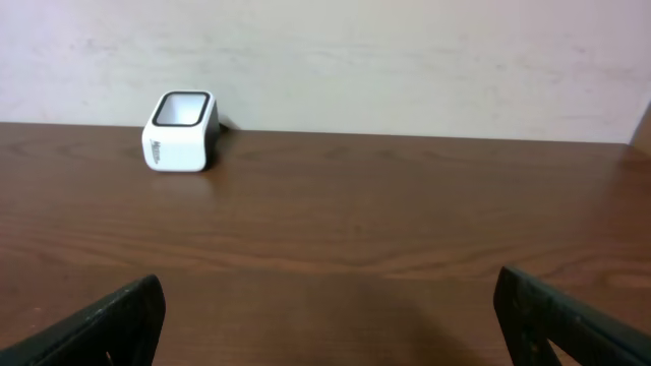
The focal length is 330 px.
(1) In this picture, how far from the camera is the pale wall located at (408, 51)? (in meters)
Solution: 0.540
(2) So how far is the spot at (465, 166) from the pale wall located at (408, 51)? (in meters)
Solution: 0.209
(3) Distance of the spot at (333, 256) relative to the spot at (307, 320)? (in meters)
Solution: 0.081
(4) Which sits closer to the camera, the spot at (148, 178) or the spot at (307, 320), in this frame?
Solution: spot at (307, 320)
